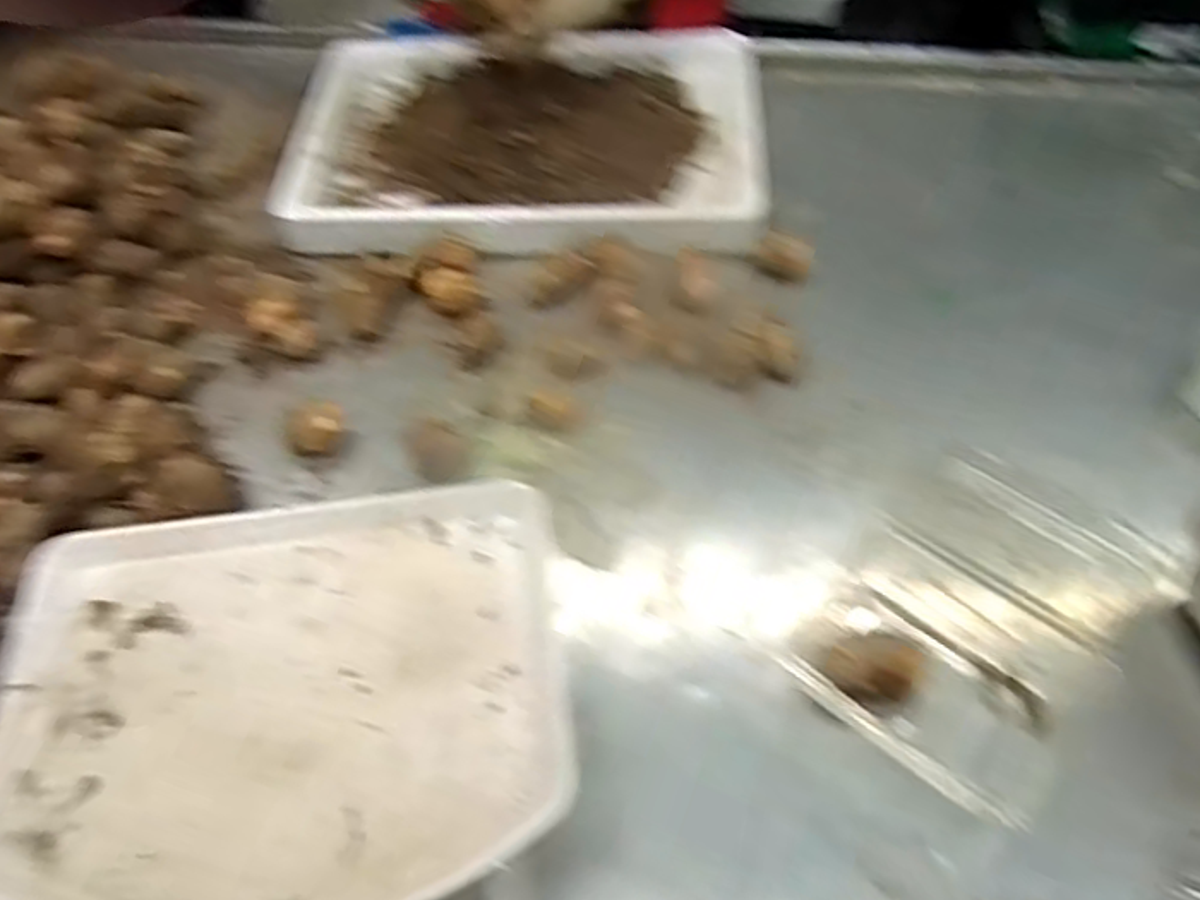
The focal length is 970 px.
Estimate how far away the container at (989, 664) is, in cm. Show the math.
Opposite edges: (1068, 493), (889, 759)
Physical size ≈ 20.7 cm
Size in the image = sqrt((1068 - 889)^2 + (759 - 493)^2) = 321 px
Distance = focal length * physical size / size in the image = 970 * 20.7 / 321 = 62.6 cm
